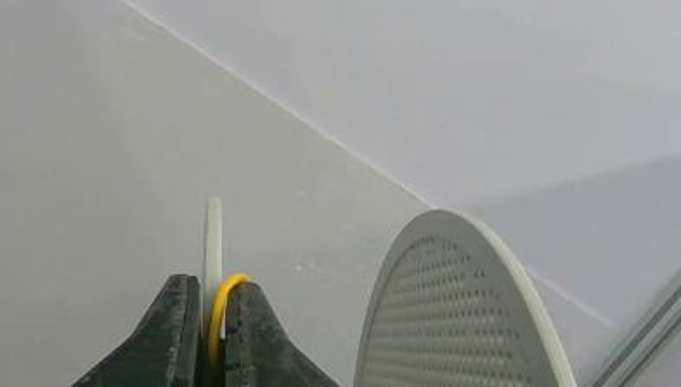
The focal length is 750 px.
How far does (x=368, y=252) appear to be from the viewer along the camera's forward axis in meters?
0.780

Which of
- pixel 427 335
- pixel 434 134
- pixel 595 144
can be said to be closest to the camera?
pixel 427 335

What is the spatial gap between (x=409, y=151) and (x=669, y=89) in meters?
0.301

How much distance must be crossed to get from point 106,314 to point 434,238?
1.815 ft

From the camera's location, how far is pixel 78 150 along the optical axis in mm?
617

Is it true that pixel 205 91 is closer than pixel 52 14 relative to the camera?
No

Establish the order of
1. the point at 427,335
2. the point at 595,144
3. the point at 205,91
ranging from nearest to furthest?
the point at 427,335 < the point at 205,91 < the point at 595,144

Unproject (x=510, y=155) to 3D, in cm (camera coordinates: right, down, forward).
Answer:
(16.9, -3.9, 80.5)

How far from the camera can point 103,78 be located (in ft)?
1.984

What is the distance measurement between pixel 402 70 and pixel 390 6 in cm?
6.2

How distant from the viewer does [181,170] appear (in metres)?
0.663

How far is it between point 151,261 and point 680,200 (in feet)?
2.005

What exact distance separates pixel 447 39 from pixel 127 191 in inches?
12.93

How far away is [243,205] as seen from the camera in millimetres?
702

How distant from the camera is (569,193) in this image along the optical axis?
33.71 inches

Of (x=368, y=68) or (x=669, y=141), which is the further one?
(x=669, y=141)

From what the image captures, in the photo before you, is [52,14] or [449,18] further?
[449,18]

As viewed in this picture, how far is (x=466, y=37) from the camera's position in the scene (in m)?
0.732

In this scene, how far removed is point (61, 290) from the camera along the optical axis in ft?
2.154

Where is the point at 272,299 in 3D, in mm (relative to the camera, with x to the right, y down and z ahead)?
(-70, 107, 755)

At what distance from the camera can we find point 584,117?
2.702 ft

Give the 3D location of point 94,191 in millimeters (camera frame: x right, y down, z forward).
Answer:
(-217, -2, 636)

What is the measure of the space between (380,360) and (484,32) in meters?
0.568
